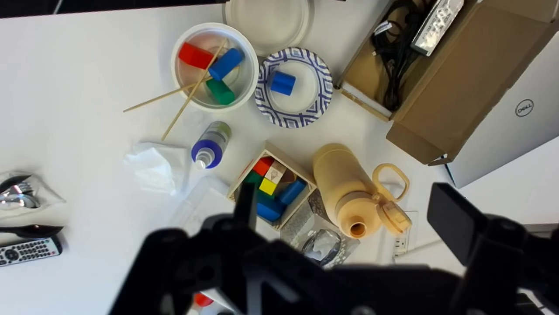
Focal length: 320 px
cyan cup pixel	not found
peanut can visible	no
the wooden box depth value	64.7 centimetres
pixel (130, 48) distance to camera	59.5 centimetres
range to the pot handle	no pot handle visible
